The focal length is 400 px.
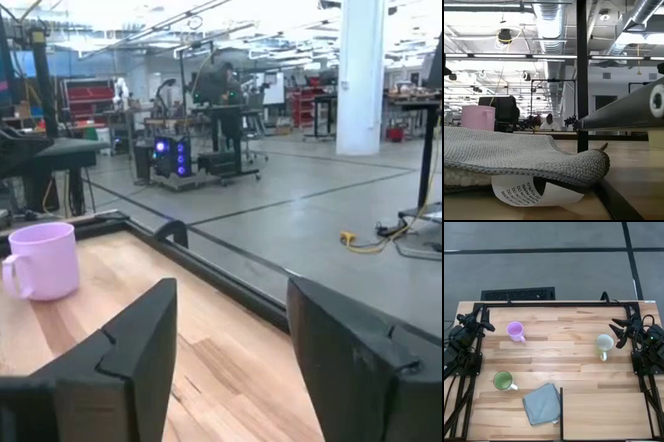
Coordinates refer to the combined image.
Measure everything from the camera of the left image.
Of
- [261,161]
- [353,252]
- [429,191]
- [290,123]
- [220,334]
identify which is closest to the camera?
[220,334]

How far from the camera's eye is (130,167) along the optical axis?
5.893m

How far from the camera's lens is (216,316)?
484 mm

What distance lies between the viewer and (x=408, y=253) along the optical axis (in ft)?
9.255

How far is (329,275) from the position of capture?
2550 millimetres

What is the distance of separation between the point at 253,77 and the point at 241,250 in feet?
11.313

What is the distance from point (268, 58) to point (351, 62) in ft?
4.130

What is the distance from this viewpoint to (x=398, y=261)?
270.3cm

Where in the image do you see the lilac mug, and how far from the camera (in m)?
(46, 261), 0.504 m

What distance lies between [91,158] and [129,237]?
0.499 metres

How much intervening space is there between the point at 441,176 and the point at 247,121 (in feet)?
8.747

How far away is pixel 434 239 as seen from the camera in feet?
10.013

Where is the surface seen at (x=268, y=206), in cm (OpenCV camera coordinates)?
(45.9, -13.9, 399.2)

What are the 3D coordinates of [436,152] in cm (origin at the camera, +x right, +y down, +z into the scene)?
(182.6, -58.0, 350.4)

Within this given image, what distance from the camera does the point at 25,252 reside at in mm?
492

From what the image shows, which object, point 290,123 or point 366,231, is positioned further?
point 290,123

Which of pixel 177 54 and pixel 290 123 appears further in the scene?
pixel 290 123

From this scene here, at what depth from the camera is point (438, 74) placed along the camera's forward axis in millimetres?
2992
